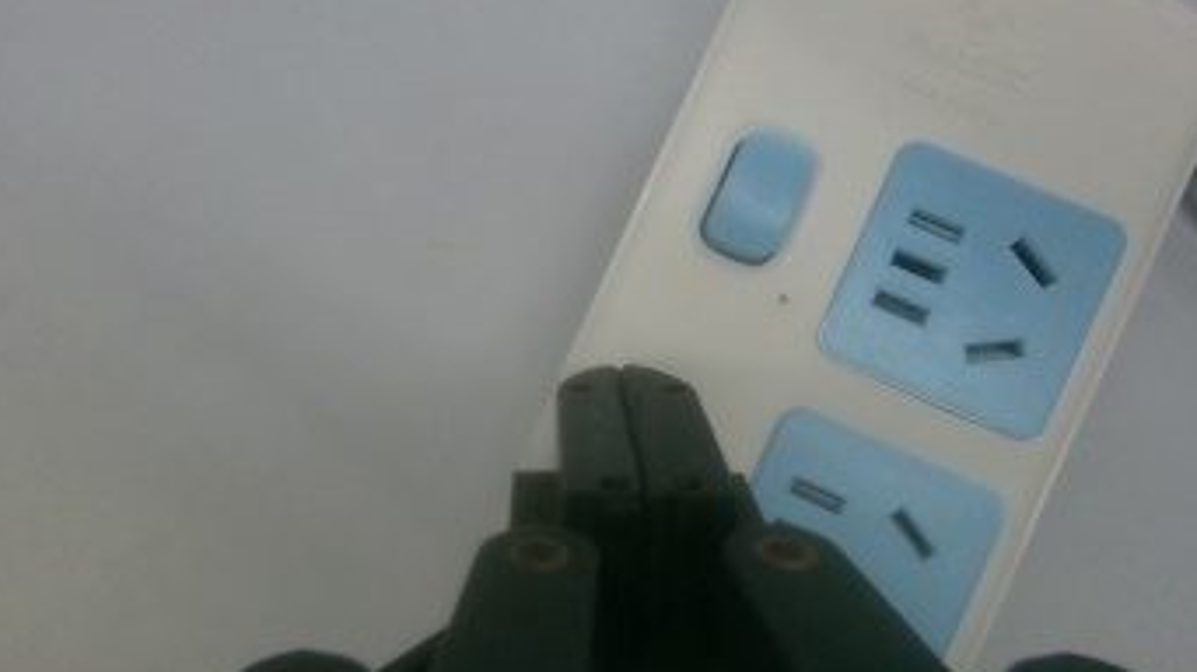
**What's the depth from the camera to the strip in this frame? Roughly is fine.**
11cm.

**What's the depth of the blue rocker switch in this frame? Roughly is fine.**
11cm.

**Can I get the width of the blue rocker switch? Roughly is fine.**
1cm.

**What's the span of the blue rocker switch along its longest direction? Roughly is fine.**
2cm.

